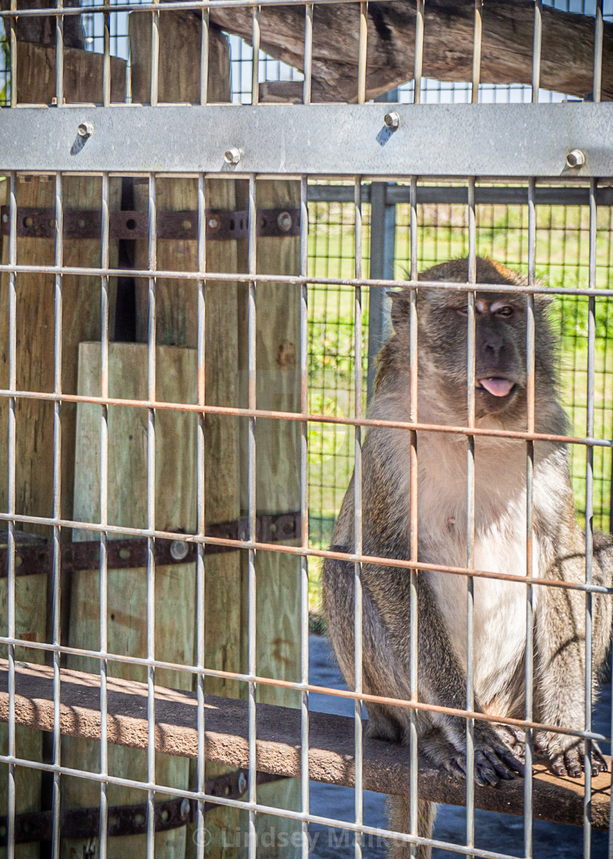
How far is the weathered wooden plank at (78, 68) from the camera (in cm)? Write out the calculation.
Edge pixels: (16, 71), (126, 74)
Physical span ≈ 37.9 cm
Span in the image = √((126 − 16)² + (74 − 71)²) = 110 px
Focal length ≈ 1030 px
Distance from the camera = focal length × physical span / span in the image = 1030 × 37.9 / 110 = 354.9 cm
